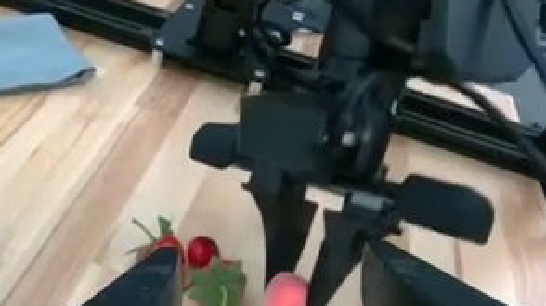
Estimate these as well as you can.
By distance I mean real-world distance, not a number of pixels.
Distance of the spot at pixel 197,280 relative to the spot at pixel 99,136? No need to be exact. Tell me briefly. My estimate is 18 cm.
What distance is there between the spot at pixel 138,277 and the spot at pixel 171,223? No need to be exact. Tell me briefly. Estimated: 36 cm.
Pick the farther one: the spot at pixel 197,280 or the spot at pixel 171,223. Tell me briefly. The spot at pixel 171,223 is more distant.
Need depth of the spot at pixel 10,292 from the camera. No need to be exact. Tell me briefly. 35 cm or so.
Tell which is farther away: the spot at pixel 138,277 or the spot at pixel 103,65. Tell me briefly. It would be the spot at pixel 103,65.
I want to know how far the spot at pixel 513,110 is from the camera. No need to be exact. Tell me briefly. The camera is 76 cm from the spot at pixel 513,110.
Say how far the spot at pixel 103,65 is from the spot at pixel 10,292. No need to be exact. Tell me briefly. Straight line: 29 cm.
